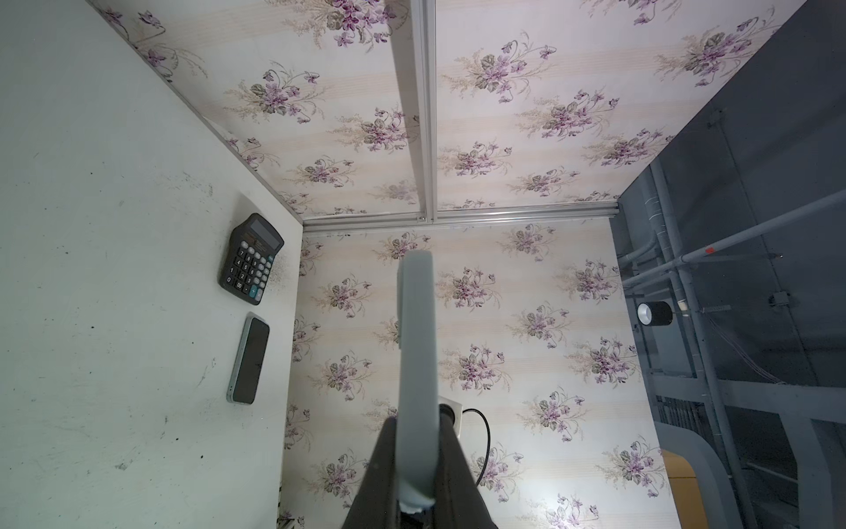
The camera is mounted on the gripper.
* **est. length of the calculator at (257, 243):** 14.8 cm
